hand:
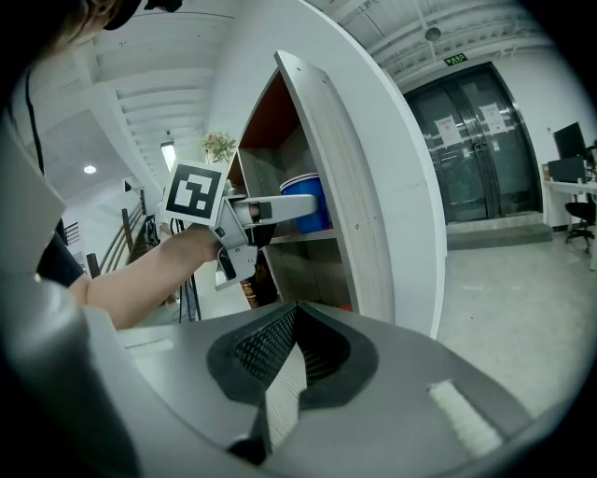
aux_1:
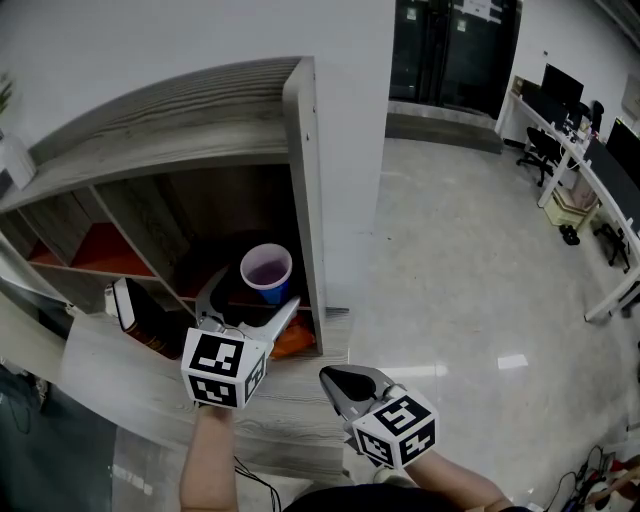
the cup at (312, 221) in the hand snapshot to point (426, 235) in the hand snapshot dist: 19.4 cm.
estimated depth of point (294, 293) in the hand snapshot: 41.5 cm.
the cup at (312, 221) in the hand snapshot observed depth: 21.3 cm.
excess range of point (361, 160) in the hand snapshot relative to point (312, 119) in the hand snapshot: 6.0 cm.
